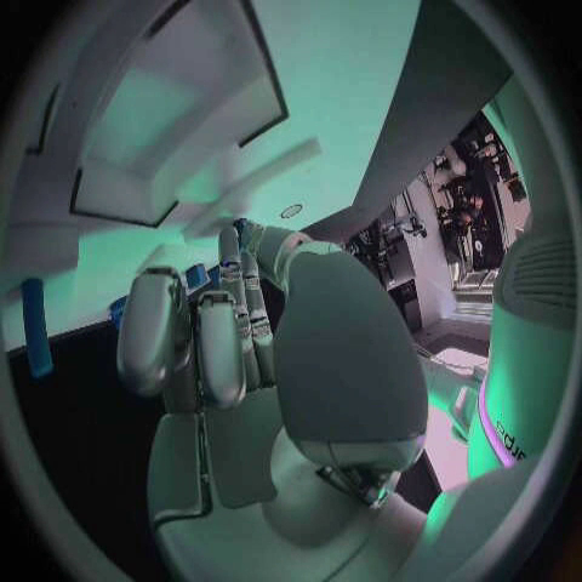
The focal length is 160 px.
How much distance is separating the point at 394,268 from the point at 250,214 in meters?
1.45

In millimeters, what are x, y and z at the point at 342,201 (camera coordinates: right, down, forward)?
(75, -96, 199)

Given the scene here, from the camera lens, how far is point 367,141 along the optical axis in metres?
0.09

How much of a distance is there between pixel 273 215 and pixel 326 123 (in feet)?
0.28

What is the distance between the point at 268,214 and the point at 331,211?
122 mm

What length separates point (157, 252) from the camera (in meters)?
0.10

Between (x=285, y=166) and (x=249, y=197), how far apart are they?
2.9 centimetres

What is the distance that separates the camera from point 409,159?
0.14m

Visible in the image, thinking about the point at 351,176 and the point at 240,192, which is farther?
the point at 351,176

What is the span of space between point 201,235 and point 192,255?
1.38 inches

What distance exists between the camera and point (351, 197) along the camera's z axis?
195 millimetres

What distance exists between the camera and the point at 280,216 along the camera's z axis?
156mm

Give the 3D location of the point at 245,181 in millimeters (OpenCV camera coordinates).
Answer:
(-24, -52, 86)

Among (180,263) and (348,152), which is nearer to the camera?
(348,152)

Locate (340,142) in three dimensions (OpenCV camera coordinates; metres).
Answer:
(0.035, -0.079, 0.088)

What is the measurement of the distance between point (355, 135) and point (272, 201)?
2.90 inches

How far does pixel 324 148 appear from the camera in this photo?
0.09 metres

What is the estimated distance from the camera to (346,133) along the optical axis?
0.266ft

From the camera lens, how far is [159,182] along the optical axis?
0.139 feet

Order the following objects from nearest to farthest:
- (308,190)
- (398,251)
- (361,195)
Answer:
(308,190)
(361,195)
(398,251)

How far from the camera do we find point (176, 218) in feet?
0.28

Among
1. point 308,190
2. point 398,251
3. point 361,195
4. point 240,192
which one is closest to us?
point 240,192

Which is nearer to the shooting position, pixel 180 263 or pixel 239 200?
pixel 239 200
